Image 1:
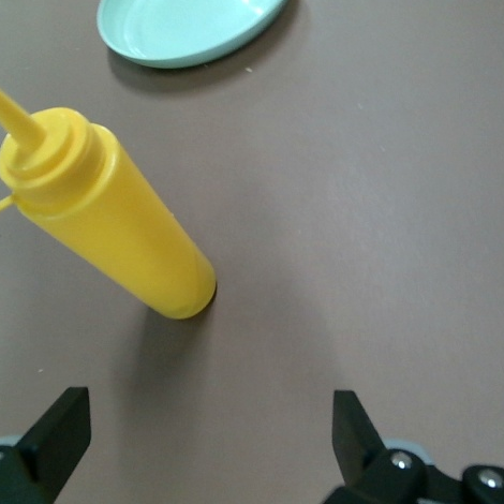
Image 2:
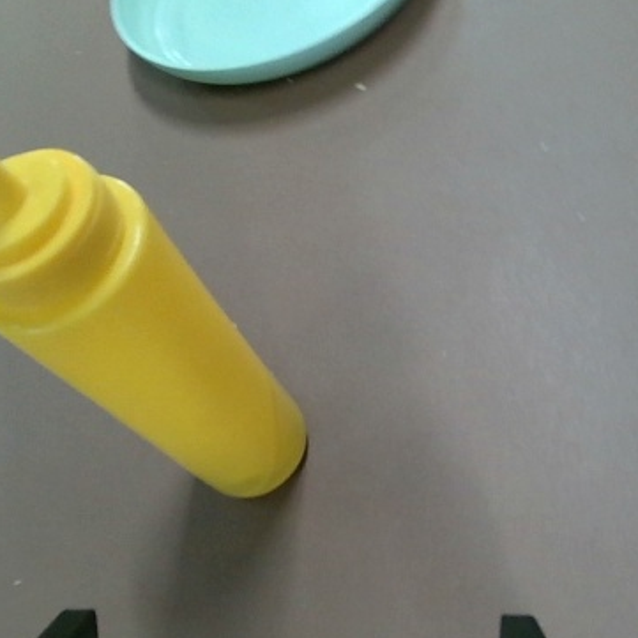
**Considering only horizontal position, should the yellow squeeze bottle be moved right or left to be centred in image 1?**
right

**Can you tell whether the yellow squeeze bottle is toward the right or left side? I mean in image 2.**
left

